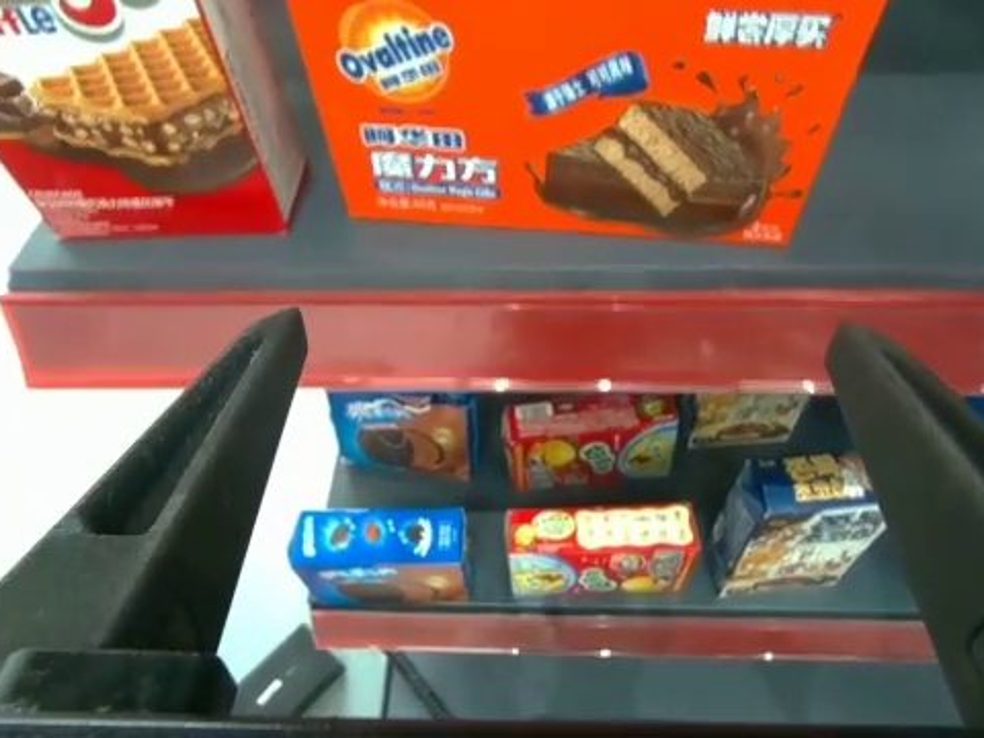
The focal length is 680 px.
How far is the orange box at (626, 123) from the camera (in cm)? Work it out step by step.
Actual span ≈ 14.8 cm
Edges: (324, 123), (833, 123)
Apparent span = 833 - 324 = 509 px
Depth = focal length · actual span / apparent span = 680 · 14.8 / 509 = 19.8 cm
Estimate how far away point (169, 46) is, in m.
0.184
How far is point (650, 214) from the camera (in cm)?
22.0
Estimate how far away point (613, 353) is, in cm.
23.4
